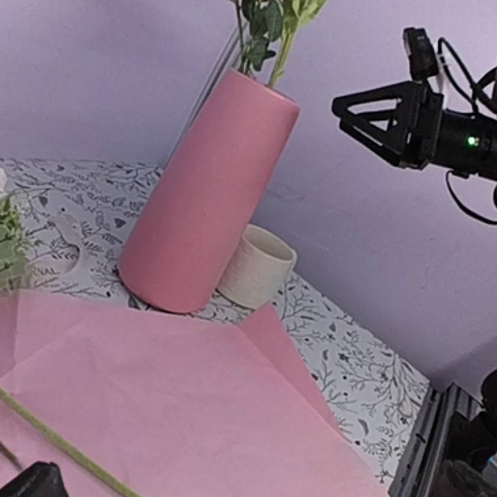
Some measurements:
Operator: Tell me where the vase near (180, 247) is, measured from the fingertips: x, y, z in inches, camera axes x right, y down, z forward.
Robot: (-2.8, -2.8, 14.8)
